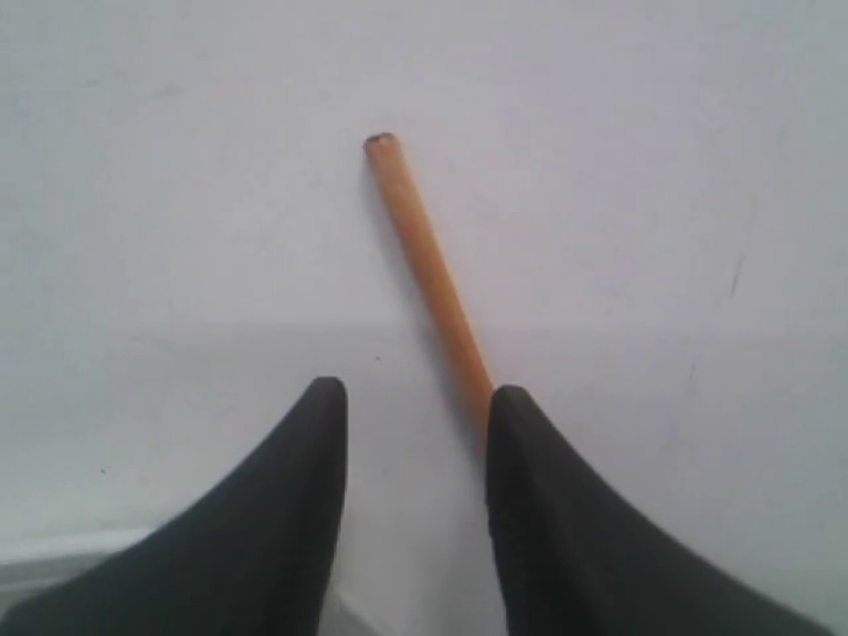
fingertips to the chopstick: 0.04 m
